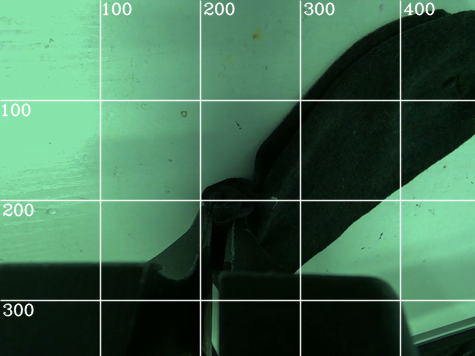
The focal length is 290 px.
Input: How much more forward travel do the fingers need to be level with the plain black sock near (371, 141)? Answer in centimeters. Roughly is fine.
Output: 4
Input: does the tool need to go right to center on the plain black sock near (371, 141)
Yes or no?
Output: yes
